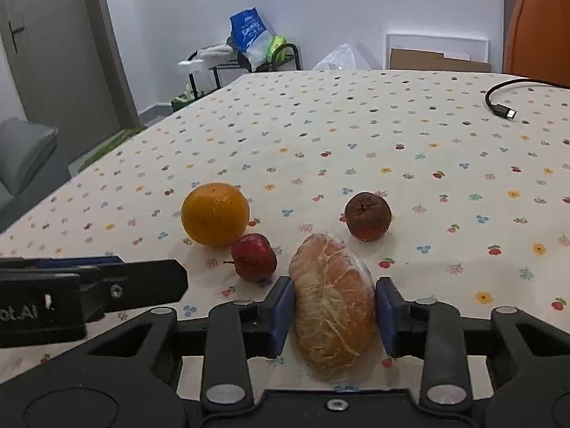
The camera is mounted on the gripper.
> Suppose a cable pulls the dark brown fruit at column 366, row 211 and the peeled segment at column 336, row 325 toward the lens at the same speed. Does the peeled segment at column 336, row 325 arrive first?
yes
> In an unmirrored copy of the camera image, which side of the orange fruit at column 215, row 211 would the peeled segment at column 336, row 325 appear on: left or right?
right
> Going sideways from the right border of the picture to the orange fruit at column 215, row 211, would the path cross the peeled segment at column 336, row 325's horizontal position?
yes
> Is the sign of range_to(the peeled segment at column 336, row 325) minus range_to(the orange fruit at column 215, row 211) positive or negative?
negative
